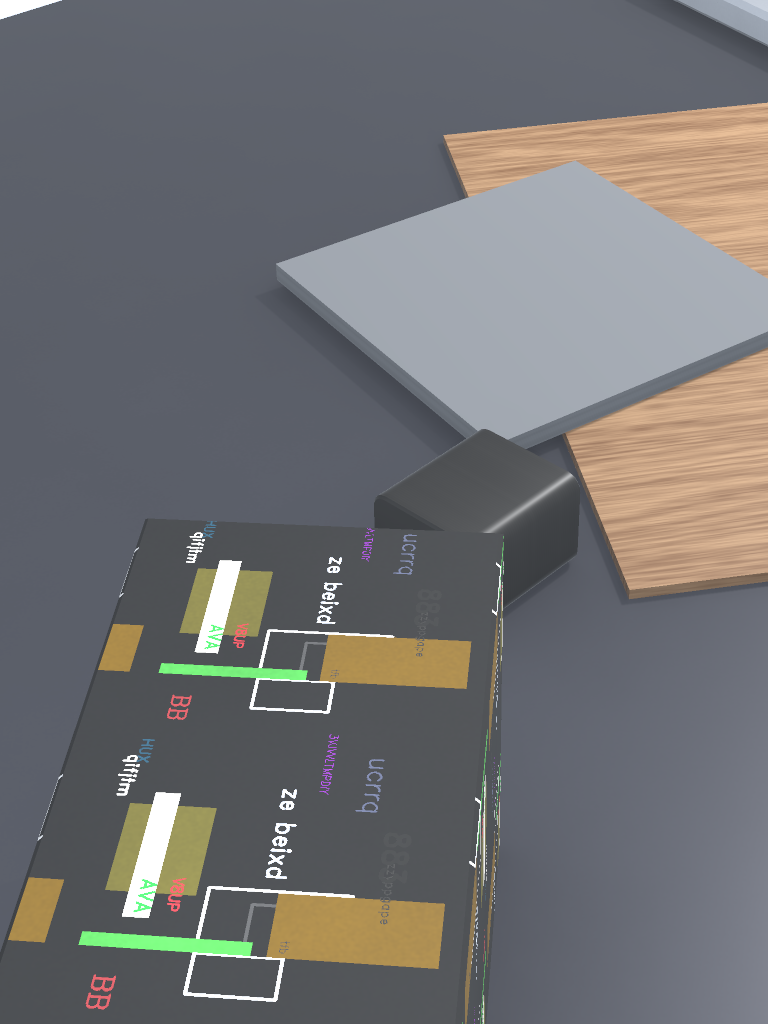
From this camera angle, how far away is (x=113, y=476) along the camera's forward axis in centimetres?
45.1

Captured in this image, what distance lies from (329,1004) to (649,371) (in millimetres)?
267

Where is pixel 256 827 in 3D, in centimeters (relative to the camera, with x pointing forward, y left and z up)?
(25.4, 1.8, -4.4)

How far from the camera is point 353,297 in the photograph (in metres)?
0.499

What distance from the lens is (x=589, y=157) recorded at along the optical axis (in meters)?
0.571

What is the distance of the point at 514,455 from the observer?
41.1cm

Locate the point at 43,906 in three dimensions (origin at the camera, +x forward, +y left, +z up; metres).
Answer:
(0.244, 0.046, -0.053)

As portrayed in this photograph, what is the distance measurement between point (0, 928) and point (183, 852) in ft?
0.343

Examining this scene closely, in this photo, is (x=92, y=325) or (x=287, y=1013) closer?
(x=287, y=1013)

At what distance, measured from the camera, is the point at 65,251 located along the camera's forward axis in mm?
540

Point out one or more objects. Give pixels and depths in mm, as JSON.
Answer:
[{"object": "tile", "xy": [536, 304], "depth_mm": 493}]

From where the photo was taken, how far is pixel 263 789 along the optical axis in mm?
260

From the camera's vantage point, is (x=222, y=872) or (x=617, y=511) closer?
(x=222, y=872)

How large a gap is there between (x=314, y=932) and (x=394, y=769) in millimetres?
31

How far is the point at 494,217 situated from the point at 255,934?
0.329 meters

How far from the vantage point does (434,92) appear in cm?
61.8

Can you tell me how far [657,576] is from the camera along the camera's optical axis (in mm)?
410

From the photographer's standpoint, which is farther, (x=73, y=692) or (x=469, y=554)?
(x=73, y=692)
